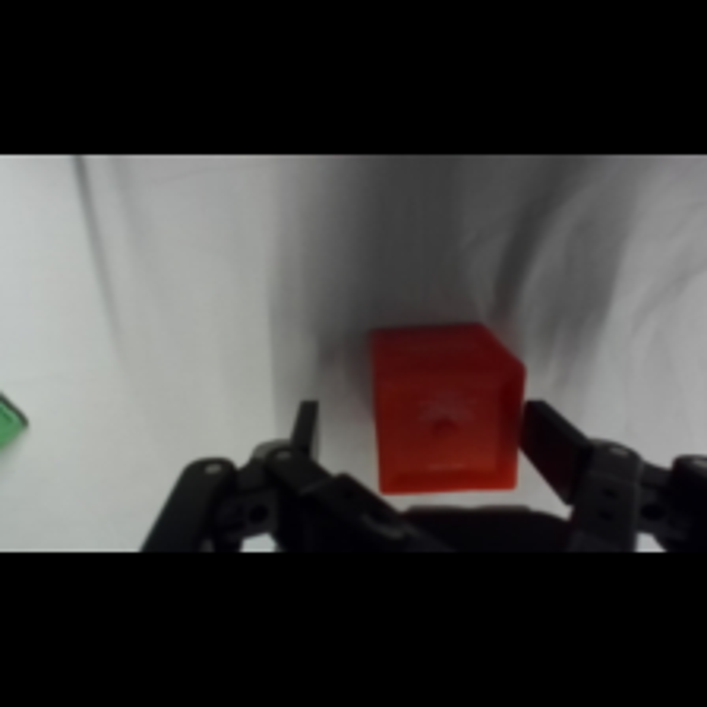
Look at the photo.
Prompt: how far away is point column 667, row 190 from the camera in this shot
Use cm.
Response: 16.0 centimeters

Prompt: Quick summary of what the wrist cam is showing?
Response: A black gripper has its open fingers on either side of a red block resting on a wrinkled white cloth-like surface, with a bit of something green at the left edge.

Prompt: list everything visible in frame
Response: A red block, black gripper fingers, a partly visible green object and a white cloth-like surface.

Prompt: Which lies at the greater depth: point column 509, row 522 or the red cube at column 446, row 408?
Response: The red cube at column 446, row 408

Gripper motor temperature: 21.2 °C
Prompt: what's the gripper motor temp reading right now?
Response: The gripper motor is at 21.2 °C.

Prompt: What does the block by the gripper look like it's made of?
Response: It looks like molded plastic.

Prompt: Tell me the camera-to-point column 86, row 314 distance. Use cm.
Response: 18.7 centimeters

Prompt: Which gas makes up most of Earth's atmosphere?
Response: Nitrogen

